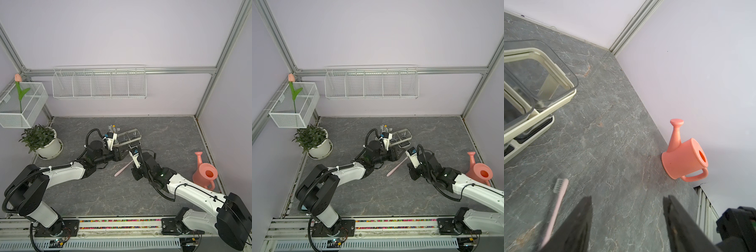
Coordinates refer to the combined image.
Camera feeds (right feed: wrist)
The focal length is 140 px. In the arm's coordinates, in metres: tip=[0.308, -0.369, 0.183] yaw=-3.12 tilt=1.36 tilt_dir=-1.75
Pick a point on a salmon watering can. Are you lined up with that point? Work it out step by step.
Salmon watering can: pixel (684, 159)
Spot straight below the gripper: (537, 242)
Offset right in the image: about 0.328 m
Offset up in the image: about 0.217 m
Image right, in the arm's axes = (cos(yaw), sin(yaw)) = (cos(-3.12), sin(-3.12)) = (-1.000, -0.022)
Image up, in the arm's axes = (-sin(yaw), cos(yaw)) = (0.022, -1.000)
Move = offset right * image right + offset up * image up = 0.328 * (-1.000, -0.022) + 0.217 * (0.022, -1.000) = (-0.323, -0.224) m
Goal = tip + move = (0.308, -0.369) + (-0.323, -0.224) = (-0.015, -0.593) m
Length of the move = sqrt((-0.323)^2 + (-0.224)^2) = 0.393 m
Lined up (within 0.02 m)? 0.393 >= 0.02, so no
